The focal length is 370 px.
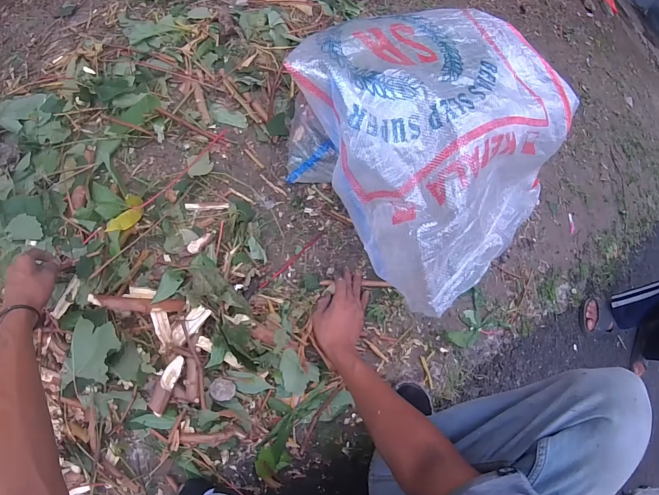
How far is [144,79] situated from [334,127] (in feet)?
1.492

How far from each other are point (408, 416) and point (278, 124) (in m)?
0.582

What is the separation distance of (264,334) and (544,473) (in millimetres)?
458

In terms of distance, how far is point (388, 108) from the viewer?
464 mm

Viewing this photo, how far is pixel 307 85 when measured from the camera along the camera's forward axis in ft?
1.501

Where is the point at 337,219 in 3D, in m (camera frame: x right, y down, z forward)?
(0.015, -0.053, 0.710)

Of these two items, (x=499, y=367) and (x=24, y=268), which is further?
(x=499, y=367)

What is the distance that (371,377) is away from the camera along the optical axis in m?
0.485

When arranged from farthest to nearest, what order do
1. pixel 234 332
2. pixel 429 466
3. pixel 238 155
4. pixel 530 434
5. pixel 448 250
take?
pixel 238 155, pixel 234 332, pixel 448 250, pixel 429 466, pixel 530 434

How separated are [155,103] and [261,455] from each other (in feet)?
2.261

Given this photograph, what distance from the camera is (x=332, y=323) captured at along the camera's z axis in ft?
1.942

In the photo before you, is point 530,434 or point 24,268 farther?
point 24,268

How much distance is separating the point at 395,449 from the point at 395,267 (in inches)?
10.48

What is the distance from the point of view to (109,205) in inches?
21.25

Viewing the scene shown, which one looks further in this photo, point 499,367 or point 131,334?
point 499,367

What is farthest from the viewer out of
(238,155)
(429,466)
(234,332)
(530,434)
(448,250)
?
(238,155)

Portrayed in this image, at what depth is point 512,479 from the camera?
25.5cm

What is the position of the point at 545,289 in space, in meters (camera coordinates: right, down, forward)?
(0.582, 0.099, 0.859)

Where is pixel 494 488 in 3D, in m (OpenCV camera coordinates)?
(0.156, 0.204, 0.251)

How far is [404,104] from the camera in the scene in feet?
1.512

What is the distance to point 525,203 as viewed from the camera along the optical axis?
0.600 metres

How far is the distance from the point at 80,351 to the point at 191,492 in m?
0.296

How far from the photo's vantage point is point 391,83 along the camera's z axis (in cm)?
45.5
